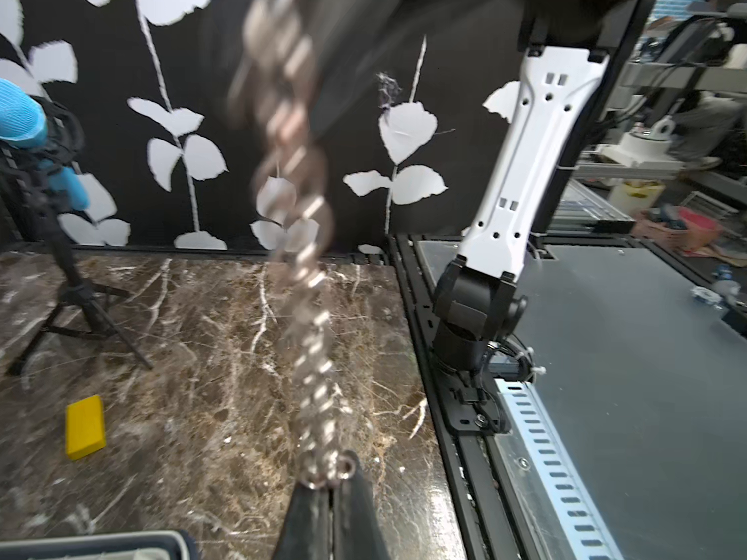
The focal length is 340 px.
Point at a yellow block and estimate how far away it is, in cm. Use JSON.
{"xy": [86, 425], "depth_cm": 35.4}
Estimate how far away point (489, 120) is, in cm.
58.6
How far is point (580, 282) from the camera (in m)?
0.608
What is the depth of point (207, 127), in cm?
58.9
